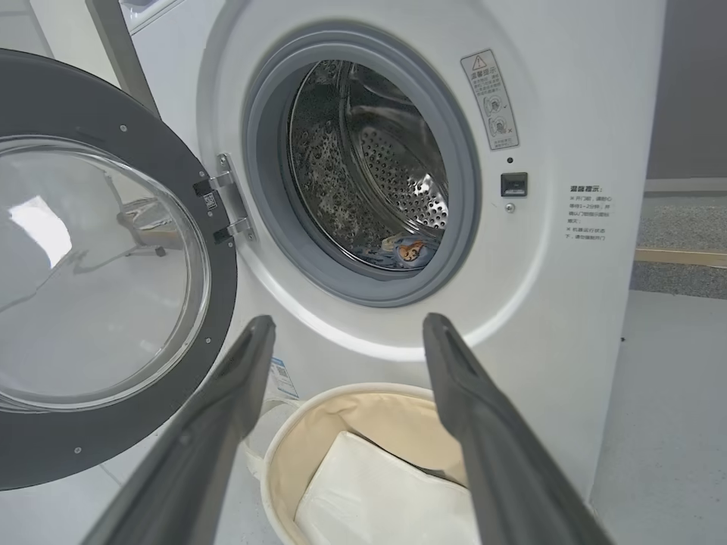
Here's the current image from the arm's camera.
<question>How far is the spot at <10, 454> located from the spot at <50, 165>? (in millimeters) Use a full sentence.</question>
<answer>The spot at <10, 454> and the spot at <50, 165> are 333 mm apart.</answer>
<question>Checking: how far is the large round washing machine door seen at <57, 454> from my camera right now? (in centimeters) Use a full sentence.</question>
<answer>The large round washing machine door seen at <57, 454> lies at roughly 42.6 cm from the camera.</answer>
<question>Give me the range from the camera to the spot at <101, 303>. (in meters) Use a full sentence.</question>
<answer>The range from the camera to the spot at <101, 303> is 0.460 m.</answer>
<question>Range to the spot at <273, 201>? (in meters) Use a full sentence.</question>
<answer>Seen from the camera, the spot at <273, 201> lies at a depth of 0.564 m.</answer>
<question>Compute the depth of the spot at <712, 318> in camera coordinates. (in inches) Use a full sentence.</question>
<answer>The camera is separated from the spot at <712, 318> by 32.0 in.</answer>
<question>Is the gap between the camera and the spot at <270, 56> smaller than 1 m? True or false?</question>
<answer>true</answer>
